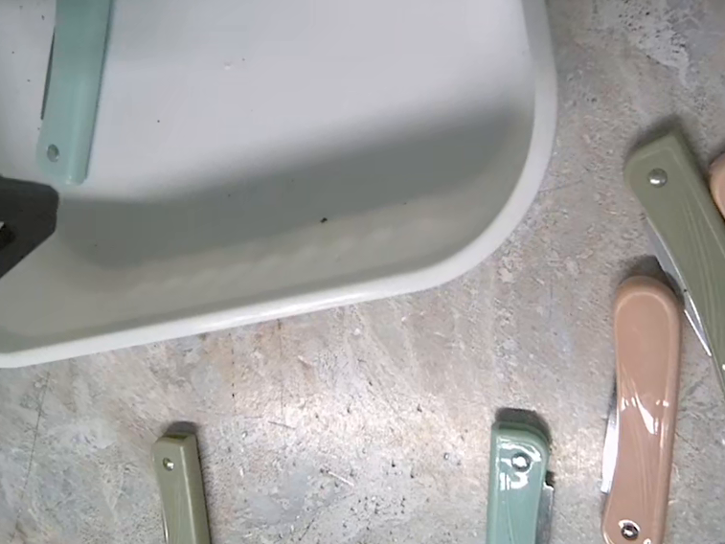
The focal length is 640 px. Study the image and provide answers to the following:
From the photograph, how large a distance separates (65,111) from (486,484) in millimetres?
222

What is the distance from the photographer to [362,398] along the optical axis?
26.8 cm

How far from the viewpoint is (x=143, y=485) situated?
1.024 ft

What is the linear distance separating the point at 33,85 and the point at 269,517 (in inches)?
7.93

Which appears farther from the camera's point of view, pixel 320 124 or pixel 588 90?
pixel 320 124

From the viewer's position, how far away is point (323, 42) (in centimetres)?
23.3

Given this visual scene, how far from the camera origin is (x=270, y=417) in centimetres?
28.3

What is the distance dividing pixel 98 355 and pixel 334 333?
0.116 metres

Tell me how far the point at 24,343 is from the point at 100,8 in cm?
12.5

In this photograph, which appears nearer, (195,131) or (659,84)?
(659,84)

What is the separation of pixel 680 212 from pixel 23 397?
0.298 meters

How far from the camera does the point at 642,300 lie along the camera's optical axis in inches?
8.54

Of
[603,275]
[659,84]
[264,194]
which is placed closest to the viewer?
[659,84]

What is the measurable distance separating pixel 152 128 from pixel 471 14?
13.3 cm

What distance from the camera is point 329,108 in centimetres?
23.9

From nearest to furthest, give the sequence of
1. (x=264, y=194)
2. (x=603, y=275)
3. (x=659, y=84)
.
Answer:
(x=659, y=84) → (x=603, y=275) → (x=264, y=194)

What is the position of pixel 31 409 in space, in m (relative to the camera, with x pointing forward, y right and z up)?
(0.320, -0.158, -0.060)

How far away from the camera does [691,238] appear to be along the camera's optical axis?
209 mm

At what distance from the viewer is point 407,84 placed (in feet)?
0.750

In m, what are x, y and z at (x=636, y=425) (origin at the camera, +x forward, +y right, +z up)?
(0.231, 0.098, -0.050)

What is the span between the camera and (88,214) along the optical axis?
10.97 inches

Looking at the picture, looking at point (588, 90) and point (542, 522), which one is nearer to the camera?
point (588, 90)

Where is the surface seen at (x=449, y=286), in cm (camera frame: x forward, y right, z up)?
(24.6, 3.4, -0.4)
